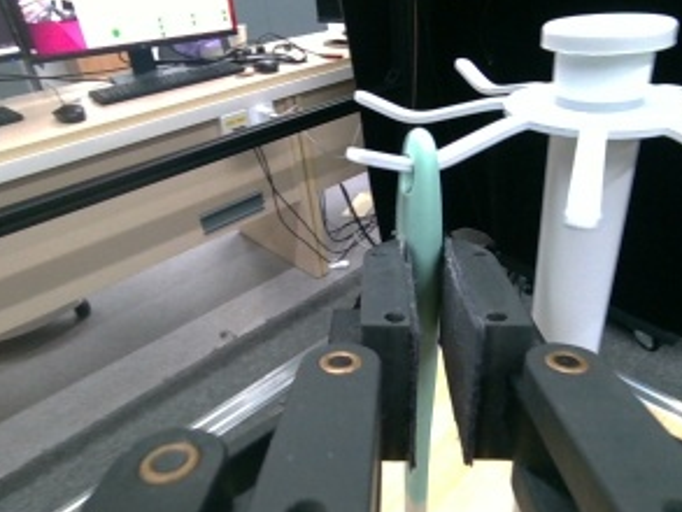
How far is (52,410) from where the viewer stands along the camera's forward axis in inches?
58.07

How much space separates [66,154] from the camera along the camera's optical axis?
1195mm

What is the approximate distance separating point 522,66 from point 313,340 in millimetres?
994

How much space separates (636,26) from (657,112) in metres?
0.02

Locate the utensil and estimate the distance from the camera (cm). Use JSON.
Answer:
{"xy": [420, 194], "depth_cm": 9.6}

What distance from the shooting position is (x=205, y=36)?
166.8cm

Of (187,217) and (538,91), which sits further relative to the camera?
(187,217)

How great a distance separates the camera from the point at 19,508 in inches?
48.11

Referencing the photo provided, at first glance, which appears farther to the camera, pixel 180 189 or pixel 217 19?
pixel 217 19

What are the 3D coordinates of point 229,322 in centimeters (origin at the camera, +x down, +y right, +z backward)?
(22.3, -37.2, -172.8)

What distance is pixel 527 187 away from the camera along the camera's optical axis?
4.856 feet

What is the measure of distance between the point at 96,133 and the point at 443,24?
0.94 meters

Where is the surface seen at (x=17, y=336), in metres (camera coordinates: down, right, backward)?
(0.262, -1.053, -1.711)

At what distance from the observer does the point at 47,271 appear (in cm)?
129.7

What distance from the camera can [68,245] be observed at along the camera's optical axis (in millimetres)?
1308

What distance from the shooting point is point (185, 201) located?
1468 mm
